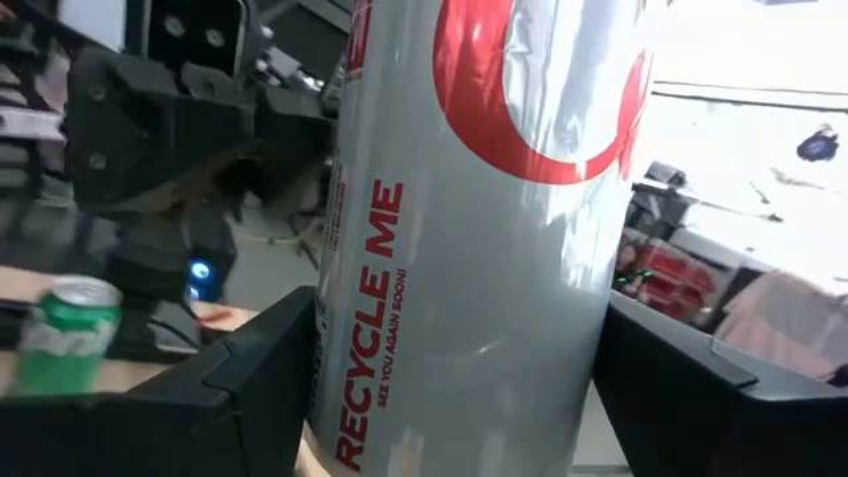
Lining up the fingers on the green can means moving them 33.0 cm to the left and 15.9 cm down.
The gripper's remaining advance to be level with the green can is 23.4 cm.
